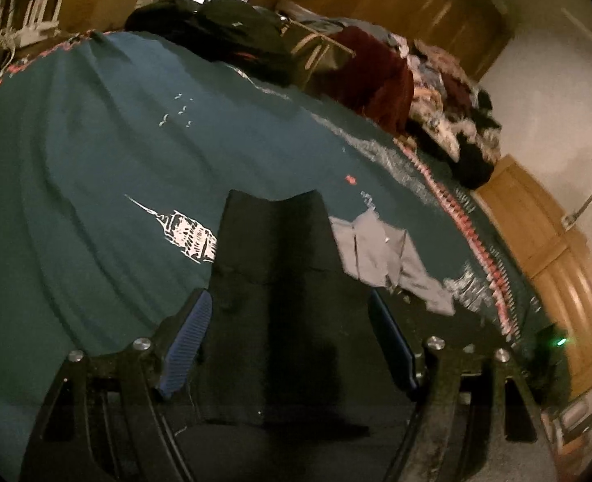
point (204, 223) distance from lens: 24 centimeters
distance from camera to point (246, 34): 55 centimeters
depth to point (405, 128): 134 centimeters
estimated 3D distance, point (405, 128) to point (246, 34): 114 centimeters
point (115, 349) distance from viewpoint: 12 centimeters
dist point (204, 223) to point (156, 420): 21 centimeters
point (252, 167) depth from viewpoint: 34 centimeters
